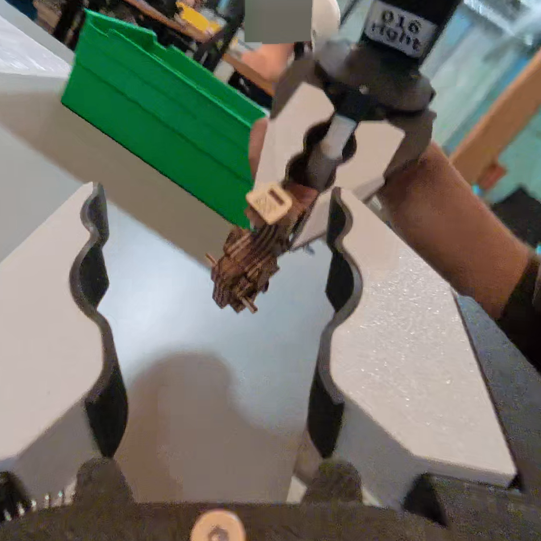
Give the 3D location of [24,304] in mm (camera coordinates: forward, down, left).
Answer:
(83, 6, 47)

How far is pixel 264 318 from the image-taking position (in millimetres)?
385

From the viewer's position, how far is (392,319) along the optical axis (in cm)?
8.8

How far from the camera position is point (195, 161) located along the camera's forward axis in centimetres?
48.7

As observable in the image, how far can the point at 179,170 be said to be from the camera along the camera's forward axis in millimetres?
494

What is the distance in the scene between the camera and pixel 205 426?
249mm

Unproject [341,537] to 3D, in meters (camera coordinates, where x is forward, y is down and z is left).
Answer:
(0.055, 0.029, -0.007)

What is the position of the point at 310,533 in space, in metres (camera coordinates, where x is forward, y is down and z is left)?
(0.055, 0.029, -0.004)

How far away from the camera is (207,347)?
30.4 centimetres

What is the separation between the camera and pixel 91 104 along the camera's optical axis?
471 millimetres

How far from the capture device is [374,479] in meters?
0.074

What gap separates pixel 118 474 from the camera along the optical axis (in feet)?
0.198
